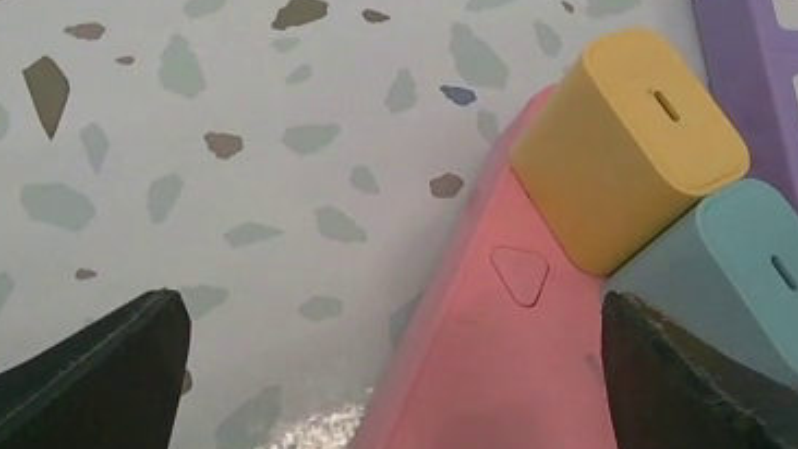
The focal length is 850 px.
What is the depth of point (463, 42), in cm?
27.5
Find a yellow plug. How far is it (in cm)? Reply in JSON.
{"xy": [631, 140], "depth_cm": 17.9}
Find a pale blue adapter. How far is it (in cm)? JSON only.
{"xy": [742, 273], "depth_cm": 16.9}
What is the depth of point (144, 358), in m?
0.126
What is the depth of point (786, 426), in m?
0.086
